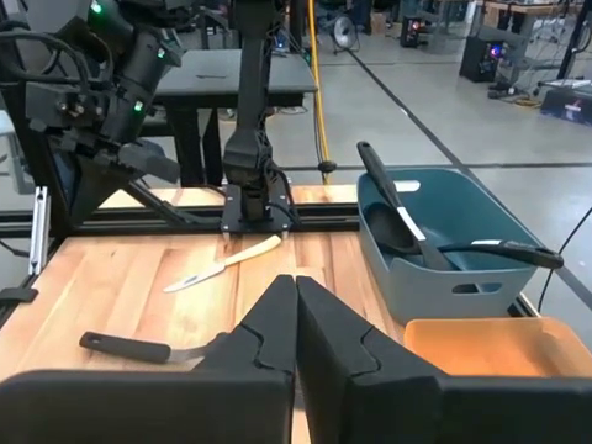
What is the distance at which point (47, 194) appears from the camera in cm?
66.3

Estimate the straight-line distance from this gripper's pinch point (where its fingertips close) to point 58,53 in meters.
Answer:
0.36

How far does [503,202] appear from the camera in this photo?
8.491 feet

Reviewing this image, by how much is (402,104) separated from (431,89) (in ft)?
2.38

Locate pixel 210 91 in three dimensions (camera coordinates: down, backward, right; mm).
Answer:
(-348, -1057, -231)

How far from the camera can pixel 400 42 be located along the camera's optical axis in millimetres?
6758

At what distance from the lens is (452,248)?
1.902ft

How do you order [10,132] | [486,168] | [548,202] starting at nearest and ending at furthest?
[10,132]
[548,202]
[486,168]

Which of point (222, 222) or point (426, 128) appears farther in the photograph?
point (426, 128)

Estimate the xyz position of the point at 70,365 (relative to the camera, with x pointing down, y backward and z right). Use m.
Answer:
(0.183, -0.481, -0.286)

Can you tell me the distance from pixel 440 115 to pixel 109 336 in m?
4.05

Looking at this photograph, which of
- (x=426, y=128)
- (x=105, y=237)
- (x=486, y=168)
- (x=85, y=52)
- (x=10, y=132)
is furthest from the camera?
(x=426, y=128)

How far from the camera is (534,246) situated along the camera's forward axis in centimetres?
48.0

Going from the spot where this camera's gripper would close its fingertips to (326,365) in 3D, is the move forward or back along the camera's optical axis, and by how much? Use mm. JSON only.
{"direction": "back", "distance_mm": 37}

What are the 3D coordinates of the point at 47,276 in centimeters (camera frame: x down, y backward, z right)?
(9.0, -62.3, -40.9)

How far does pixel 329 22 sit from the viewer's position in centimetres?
649.8

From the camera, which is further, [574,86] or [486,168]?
[574,86]

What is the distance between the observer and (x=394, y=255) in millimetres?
669

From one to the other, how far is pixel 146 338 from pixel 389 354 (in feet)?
1.72

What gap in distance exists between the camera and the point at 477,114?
4.04 m

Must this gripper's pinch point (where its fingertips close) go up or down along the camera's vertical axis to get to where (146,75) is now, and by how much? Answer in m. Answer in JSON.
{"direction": "up", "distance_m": 0.164}

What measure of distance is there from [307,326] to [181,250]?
0.64 metres

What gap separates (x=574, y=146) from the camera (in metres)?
3.35

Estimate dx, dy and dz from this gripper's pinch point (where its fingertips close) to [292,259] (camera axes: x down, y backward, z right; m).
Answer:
(0.044, -0.568, -0.008)

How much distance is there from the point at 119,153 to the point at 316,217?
0.44m

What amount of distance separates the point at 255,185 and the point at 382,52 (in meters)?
6.37
